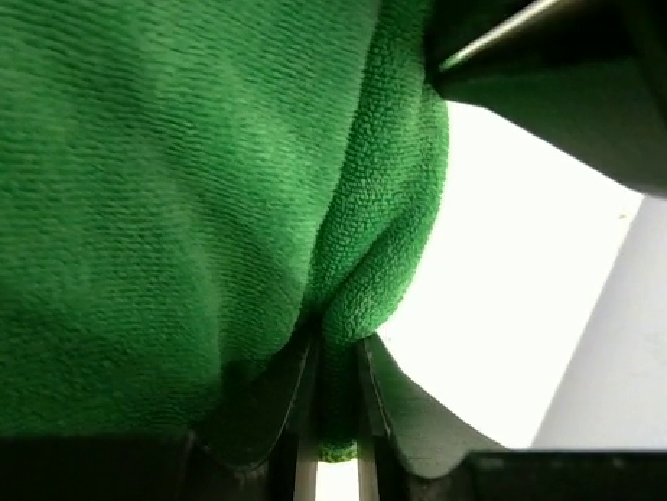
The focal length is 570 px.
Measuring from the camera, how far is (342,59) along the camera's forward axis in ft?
0.34

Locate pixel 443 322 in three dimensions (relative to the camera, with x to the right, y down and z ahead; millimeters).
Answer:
(50, 33, 256)

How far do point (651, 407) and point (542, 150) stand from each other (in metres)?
0.44

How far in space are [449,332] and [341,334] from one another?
145 millimetres

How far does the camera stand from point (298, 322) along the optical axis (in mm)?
133

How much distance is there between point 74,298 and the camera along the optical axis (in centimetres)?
8.5

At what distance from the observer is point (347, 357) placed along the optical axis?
135mm

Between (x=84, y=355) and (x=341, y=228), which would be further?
(x=341, y=228)

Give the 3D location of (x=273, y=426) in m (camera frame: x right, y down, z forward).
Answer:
(-0.009, 0.028, 0.088)

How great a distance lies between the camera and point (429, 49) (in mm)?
117

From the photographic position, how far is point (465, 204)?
23.1 centimetres

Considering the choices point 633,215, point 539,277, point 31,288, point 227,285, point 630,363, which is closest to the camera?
point 31,288

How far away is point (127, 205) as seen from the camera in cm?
8.7

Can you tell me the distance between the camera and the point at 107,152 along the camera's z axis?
82 millimetres

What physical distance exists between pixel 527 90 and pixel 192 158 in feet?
0.17

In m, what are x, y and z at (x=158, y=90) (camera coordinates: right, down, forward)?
(-0.025, -0.023, 0.083)

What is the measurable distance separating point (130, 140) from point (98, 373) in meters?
0.04

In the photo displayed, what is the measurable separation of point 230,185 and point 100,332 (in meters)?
0.03

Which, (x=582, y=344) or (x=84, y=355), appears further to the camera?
(x=582, y=344)

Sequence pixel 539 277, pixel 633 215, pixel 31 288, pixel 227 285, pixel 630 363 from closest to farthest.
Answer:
pixel 31 288 < pixel 227 285 < pixel 539 277 < pixel 630 363 < pixel 633 215

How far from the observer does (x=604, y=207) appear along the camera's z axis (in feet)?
1.69

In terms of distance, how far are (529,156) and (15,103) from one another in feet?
0.83
